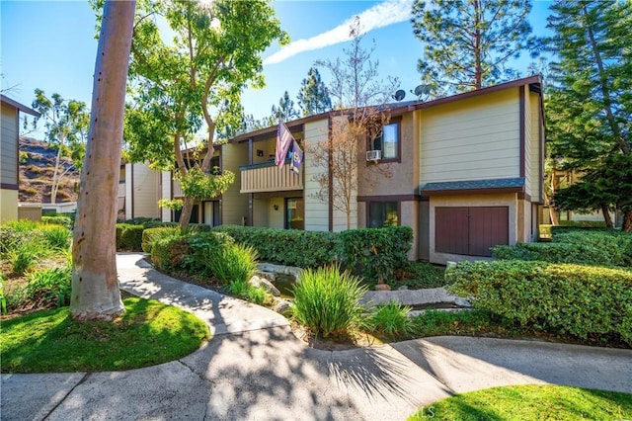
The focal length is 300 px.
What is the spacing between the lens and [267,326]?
16.0 feet

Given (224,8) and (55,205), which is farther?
(55,205)

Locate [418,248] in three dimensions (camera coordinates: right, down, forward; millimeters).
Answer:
(3963, 1474, 11461)

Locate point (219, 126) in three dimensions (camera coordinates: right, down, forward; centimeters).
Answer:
(-382, -335, 1173)

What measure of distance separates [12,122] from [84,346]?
14918 mm

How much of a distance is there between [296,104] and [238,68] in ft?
78.1

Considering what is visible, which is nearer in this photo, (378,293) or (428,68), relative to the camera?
(378,293)

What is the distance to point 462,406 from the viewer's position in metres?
3.04

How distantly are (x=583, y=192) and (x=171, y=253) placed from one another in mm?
18984

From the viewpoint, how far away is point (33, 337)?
3.90 metres

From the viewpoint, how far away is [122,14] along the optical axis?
472cm

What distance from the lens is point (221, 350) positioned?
4.02 meters

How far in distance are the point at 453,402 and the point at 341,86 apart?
10.6 meters

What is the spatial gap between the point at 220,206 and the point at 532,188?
606 inches

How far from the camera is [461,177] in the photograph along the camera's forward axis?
10.7 m

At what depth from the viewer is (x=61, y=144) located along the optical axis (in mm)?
33125

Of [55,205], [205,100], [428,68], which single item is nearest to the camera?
[205,100]

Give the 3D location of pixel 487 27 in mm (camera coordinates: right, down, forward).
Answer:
(10125, -10825, 17469)

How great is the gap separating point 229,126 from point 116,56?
7193 millimetres

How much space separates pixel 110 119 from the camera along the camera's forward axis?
4625mm

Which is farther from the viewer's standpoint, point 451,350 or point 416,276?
point 416,276

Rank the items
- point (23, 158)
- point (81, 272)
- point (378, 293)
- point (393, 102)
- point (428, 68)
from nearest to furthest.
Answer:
point (81, 272) → point (378, 293) → point (393, 102) → point (428, 68) → point (23, 158)

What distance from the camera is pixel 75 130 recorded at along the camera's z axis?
106 feet
